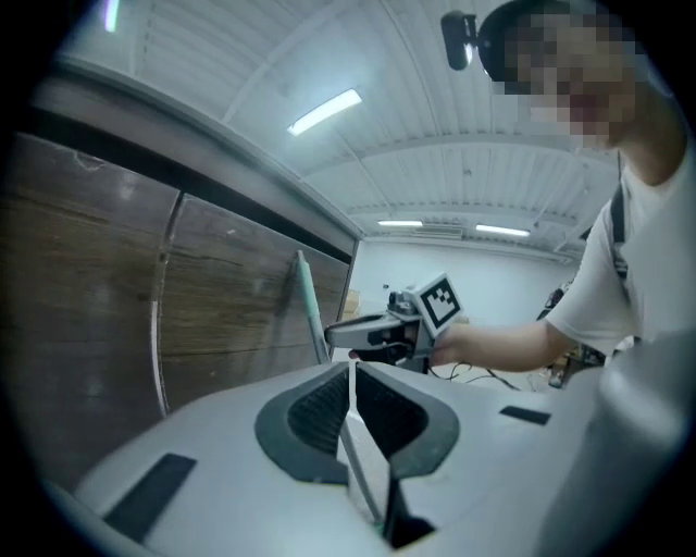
From the lens, the surface at (361,138) is about 2.14 m away.
The Euclidean distance from the surface at (323,152) to the surface at (296,137) measures 0.56 m.
Along the camera's viewing axis, the surface at (472,259) is 3.95 m out.
The surface at (315,149) appears at a camera distance of 2.53 m.
The range from the camera to the surface at (296,137) is 2.27 m.
The picture puts the surface at (323,152) at a depth of 2.59 m.
Between the surface at (436,242) and the surface at (395,295), the one that lies farther from the camera is the surface at (436,242).
